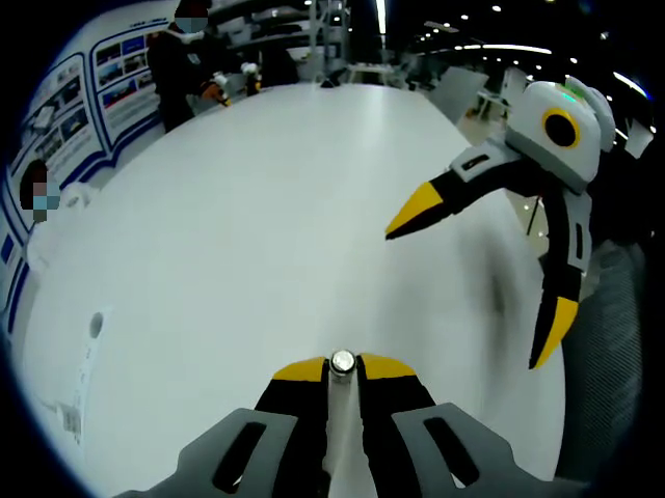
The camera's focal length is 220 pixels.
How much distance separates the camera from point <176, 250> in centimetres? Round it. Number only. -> 23
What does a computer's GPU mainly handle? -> Graphics and parallel calculations
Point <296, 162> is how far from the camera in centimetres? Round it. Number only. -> 36
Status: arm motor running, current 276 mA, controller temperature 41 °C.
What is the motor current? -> The motor current is 276 mA.
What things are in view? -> White table, two grippers, small silver-tipped object, people, wall posters
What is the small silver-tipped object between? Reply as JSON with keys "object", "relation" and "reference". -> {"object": "small silver-tipped object", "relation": "between", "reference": "yellow-tipped gripper fingers"}
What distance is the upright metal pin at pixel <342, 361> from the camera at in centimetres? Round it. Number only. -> 12
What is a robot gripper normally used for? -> It is used to grasp, hold and move objects.
